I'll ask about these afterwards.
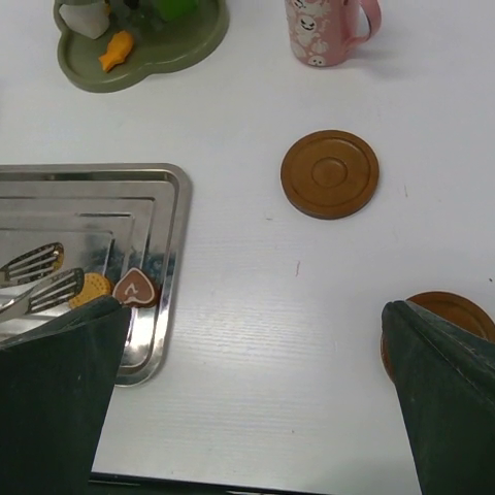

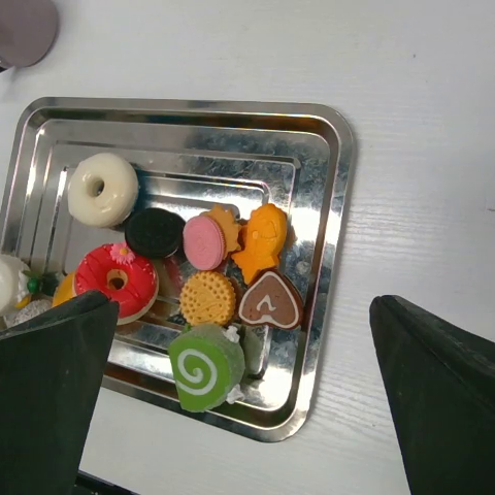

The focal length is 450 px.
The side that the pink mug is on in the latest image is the left.
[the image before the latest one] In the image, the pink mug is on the right.
